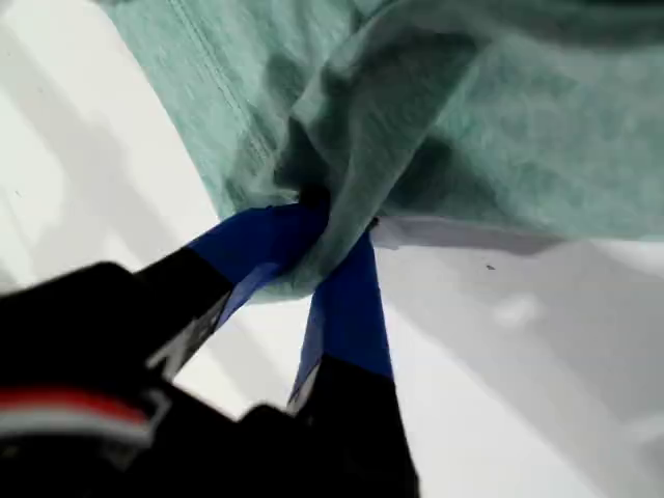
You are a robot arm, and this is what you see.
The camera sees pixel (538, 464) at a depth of 14.9 cm.
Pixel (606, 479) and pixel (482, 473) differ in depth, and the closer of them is pixel (606, 479).
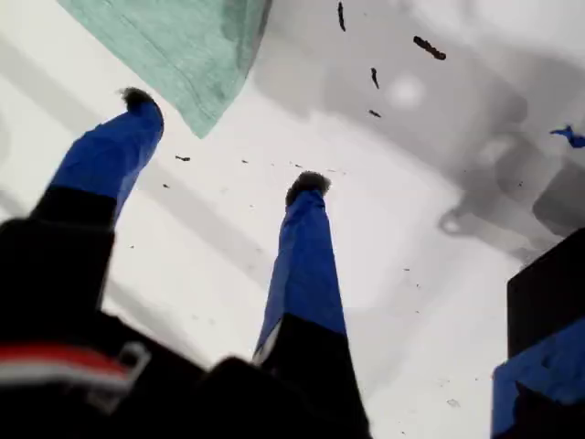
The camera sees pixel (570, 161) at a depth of 17.6 cm.
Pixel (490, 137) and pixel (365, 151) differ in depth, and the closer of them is pixel (490, 137).
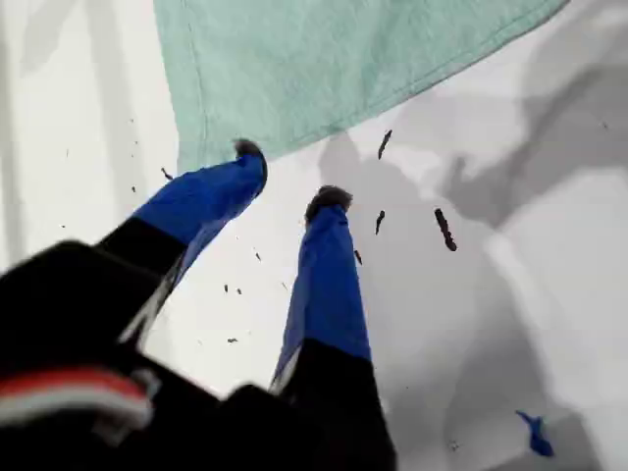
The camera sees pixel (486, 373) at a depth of 15.5 cm.
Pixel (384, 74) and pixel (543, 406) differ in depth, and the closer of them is pixel (543, 406).
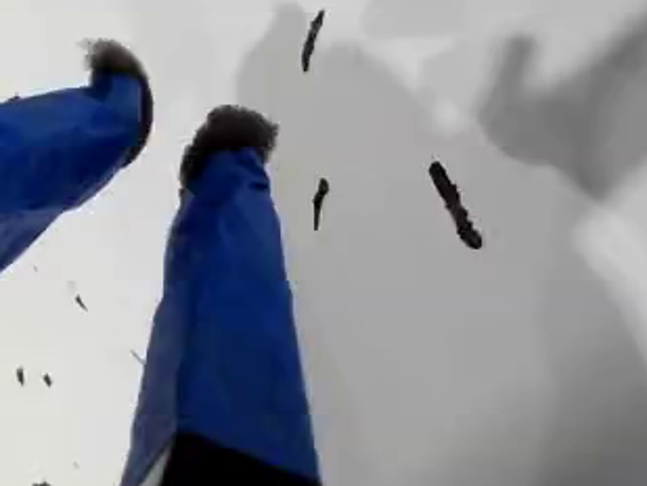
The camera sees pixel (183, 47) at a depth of 19.1 cm.
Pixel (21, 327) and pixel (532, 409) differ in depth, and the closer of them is pixel (532, 409).
